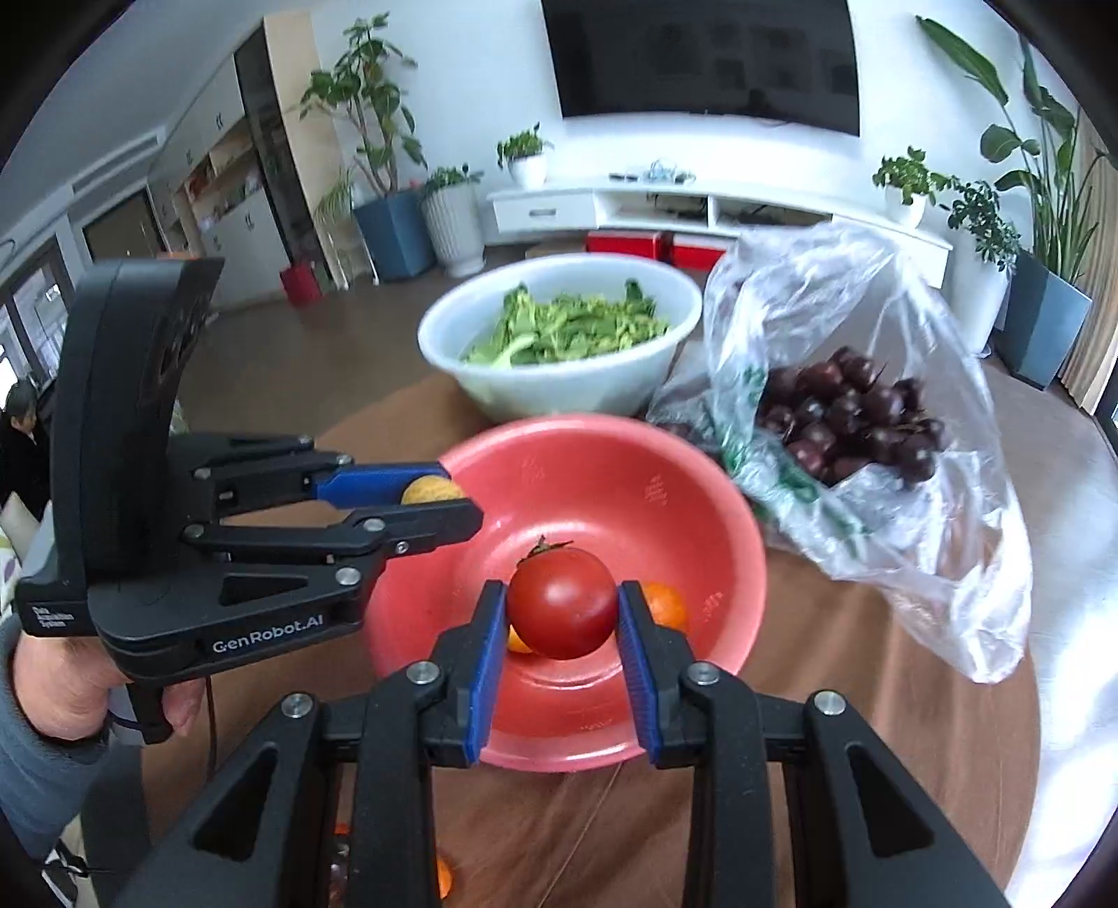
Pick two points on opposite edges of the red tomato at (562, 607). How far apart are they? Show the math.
True size ≈ 3.2 cm
Opposite edges: (562, 544), (562, 661)
Apparent size = 661 - 544 = 117 px
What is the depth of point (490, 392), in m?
0.297
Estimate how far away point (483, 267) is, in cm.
205.1
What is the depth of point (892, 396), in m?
0.216
